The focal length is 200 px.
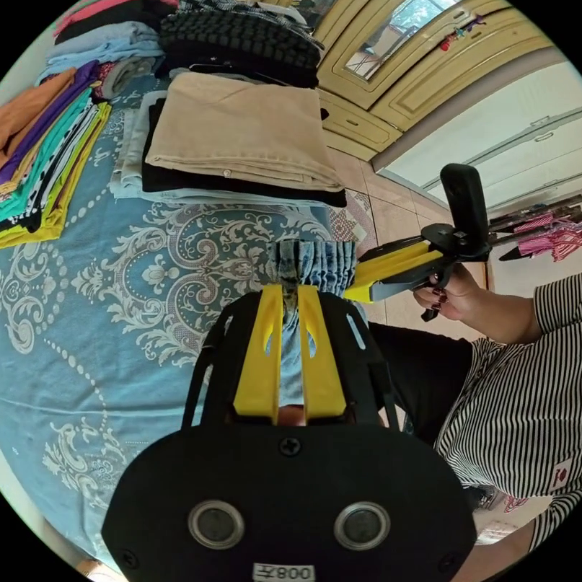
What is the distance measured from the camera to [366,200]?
4.904ft

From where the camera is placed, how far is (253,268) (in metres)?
0.405

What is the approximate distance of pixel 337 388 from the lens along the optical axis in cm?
6.8

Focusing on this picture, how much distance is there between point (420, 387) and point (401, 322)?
1128mm

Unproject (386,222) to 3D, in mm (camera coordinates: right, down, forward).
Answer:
(817, -585, 1569)

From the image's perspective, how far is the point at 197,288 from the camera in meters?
0.360

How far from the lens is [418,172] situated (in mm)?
1531

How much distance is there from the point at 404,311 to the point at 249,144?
156.1 centimetres

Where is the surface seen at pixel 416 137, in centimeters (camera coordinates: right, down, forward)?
(99.0, -121.8, 114.9)

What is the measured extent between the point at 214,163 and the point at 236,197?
0.103m

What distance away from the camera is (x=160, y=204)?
0.343 meters

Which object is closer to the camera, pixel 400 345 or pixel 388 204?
pixel 400 345

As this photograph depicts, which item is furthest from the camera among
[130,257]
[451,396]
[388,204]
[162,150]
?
[388,204]

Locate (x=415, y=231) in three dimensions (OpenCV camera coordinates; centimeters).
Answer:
(122.2, -58.7, 174.3)

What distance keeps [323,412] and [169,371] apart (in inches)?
14.43

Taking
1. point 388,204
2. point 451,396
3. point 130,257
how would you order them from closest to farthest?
point 130,257 → point 451,396 → point 388,204

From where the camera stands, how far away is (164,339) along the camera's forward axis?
32.5 cm

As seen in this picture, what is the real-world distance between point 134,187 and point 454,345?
2.732ft

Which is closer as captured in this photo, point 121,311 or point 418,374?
point 121,311

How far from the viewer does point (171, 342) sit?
33.0 cm

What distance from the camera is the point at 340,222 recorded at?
1333mm

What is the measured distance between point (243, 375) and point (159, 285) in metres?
0.349
